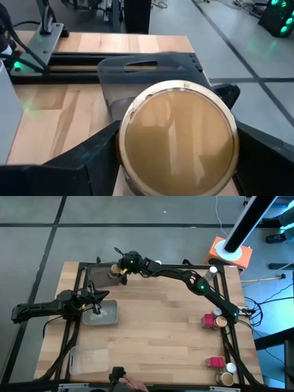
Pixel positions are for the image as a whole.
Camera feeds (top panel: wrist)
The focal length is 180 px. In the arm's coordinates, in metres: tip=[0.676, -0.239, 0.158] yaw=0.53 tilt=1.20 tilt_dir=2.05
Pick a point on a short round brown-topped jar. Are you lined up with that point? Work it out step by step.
Short round brown-topped jar: pixel (176, 144)
Going straight down, the gripper lands at: (174, 130)
Gap right in the picture ≈ -0.003 m
Gap up in the picture ≈ -0.021 m
Picture right, in the arm's axes = (cos(yaw), sin(yaw)) = (cos(0.53), sin(0.53)) = (0.863, 0.506)
Picture up, in the arm's axes = (-sin(yaw), cos(yaw)) = (-0.506, 0.863)
Move = gap right × picture right + gap up × picture up = -0.003 × (0.863, 0.506) + (-0.021) × (-0.506, 0.863) = (0.008, -0.020) m
Target = tip + move = (0.676, -0.239) + (0.008, -0.020) = (0.684, -0.259) m
Distance to move = √(0.008² + (-0.020)²) = 0.022 m
Lined up (within 0.02 m)? 0.022 ≥ 0.02, so no
